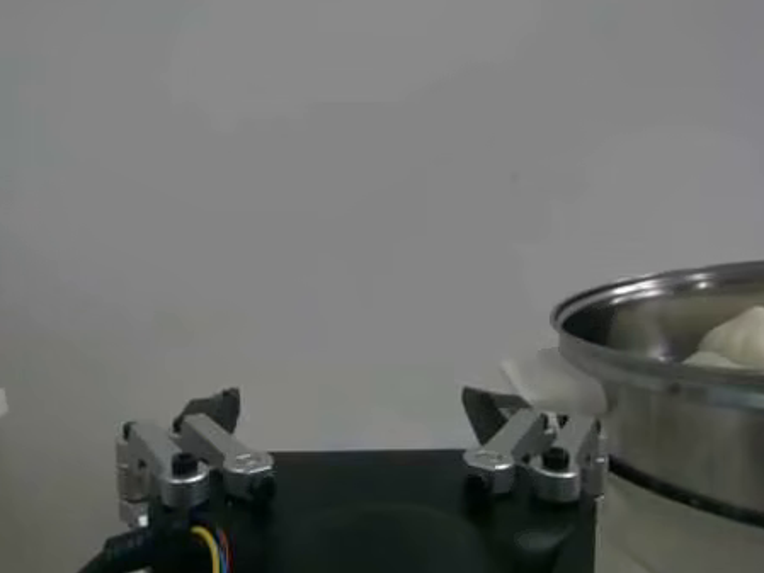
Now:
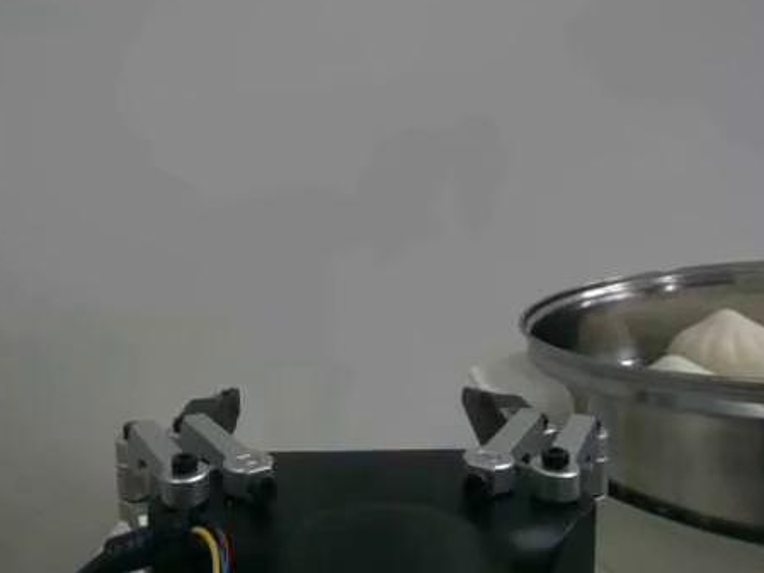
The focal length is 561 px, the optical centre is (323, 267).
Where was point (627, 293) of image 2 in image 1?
[657, 290]
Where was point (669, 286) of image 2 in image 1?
[701, 283]
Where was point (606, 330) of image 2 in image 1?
[638, 326]
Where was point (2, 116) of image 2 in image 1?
[40, 117]
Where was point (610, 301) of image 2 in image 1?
[640, 298]
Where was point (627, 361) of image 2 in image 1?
[659, 356]
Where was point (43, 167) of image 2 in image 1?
[79, 166]
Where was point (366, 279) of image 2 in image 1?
[393, 276]
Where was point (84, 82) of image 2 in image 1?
[118, 83]
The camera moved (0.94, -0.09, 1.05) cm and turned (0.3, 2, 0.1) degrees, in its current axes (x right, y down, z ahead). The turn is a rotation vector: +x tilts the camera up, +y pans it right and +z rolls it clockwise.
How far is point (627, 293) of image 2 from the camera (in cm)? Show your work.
Match in image 1: (657, 290)
Lens distortion: small
With the camera's turn undone = (657, 290) rotated by (-0.3, -2, -0.1) degrees = (631, 292)
Disparity in x = 631 - 627 = 4 px, too small to triangulate
Depth ~ 46.7 cm
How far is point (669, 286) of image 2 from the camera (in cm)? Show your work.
Match in image 1: (701, 283)
Lens distortion: small
With the camera's turn undone = (701, 283) rotated by (-0.3, -2, -0.1) degrees = (673, 285)
Disparity in x = 673 - 669 = 4 px, too small to triangulate
Depth ~ 46.6 cm
